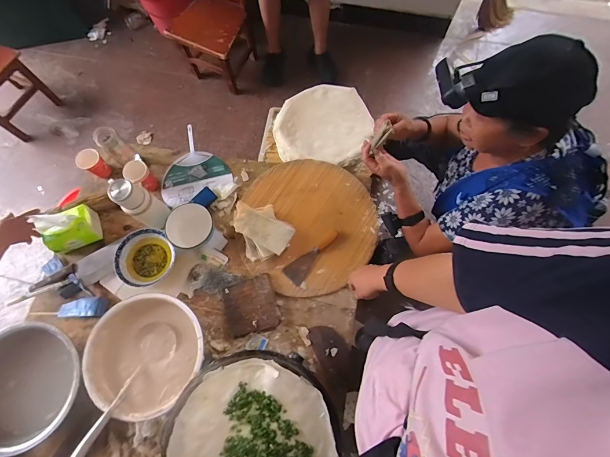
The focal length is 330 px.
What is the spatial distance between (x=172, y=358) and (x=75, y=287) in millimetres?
408

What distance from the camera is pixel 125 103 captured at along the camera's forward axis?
1867 mm

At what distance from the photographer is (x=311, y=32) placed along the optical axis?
1696 mm

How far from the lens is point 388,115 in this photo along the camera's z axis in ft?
2.877

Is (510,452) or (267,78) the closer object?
(510,452)

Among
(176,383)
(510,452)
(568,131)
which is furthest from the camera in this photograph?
(176,383)

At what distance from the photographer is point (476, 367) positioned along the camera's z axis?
0.240m

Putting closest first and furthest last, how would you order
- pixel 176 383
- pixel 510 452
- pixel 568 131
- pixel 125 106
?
pixel 510 452 → pixel 568 131 → pixel 176 383 → pixel 125 106

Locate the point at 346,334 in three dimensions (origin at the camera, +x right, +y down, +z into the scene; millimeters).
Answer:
(119, 307, 940)

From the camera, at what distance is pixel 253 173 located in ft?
3.615

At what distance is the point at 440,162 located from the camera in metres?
1.155

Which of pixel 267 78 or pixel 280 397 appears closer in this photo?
pixel 280 397

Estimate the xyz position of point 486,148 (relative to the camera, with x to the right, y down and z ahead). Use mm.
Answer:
(442, -195, 792)

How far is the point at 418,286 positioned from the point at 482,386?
27.5 centimetres

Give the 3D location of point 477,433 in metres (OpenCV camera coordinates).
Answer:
(0.127, 0.152, 0.241)

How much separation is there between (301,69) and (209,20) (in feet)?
1.677

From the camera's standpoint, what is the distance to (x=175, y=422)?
73.8cm

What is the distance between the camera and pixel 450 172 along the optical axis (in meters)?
1.031

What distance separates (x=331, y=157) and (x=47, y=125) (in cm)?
170.0

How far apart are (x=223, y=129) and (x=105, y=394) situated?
133.3 cm

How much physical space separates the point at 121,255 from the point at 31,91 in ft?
5.302

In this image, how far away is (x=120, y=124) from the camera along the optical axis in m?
1.823

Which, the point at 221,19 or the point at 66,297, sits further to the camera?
the point at 221,19
